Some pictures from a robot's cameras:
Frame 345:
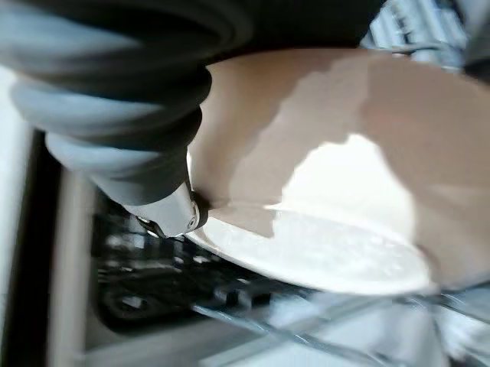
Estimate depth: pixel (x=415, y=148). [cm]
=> 9.3 cm
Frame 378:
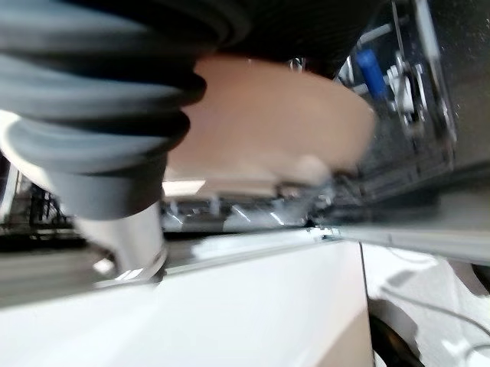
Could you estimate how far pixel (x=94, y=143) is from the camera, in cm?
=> 6.0 cm
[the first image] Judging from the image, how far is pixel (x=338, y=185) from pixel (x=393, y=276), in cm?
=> 9.2 cm
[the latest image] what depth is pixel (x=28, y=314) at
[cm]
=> 12.5 cm
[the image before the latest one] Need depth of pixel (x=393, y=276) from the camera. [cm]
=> 15.6 cm
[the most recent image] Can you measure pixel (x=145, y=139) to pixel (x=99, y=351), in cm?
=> 14.0 cm
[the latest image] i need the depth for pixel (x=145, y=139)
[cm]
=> 6.3 cm
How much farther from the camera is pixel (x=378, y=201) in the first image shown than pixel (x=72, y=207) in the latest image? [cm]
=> 3.0 cm
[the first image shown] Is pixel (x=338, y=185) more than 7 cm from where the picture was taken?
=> Yes
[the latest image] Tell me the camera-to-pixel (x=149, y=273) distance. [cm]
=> 12.6 cm
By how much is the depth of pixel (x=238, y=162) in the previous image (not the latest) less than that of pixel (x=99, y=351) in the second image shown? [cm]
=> 2.0 cm
